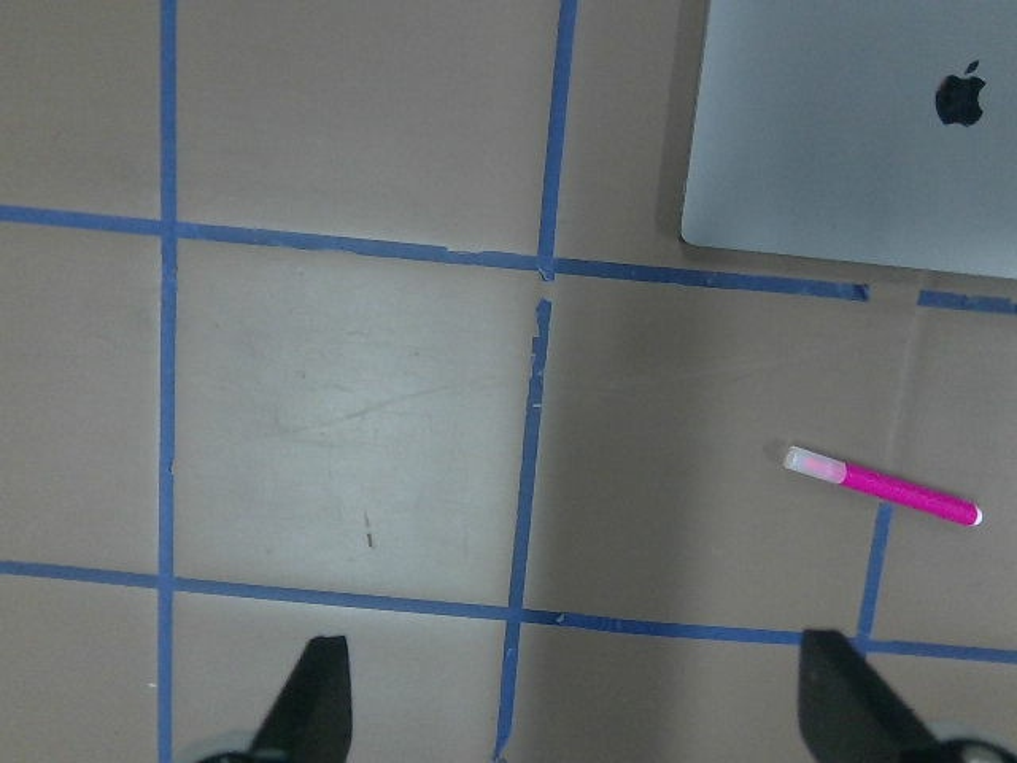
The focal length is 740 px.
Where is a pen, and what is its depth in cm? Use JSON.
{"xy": [881, 487], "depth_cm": 48.6}
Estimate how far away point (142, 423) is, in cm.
49.2
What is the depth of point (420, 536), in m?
0.505
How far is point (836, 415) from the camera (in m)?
0.484
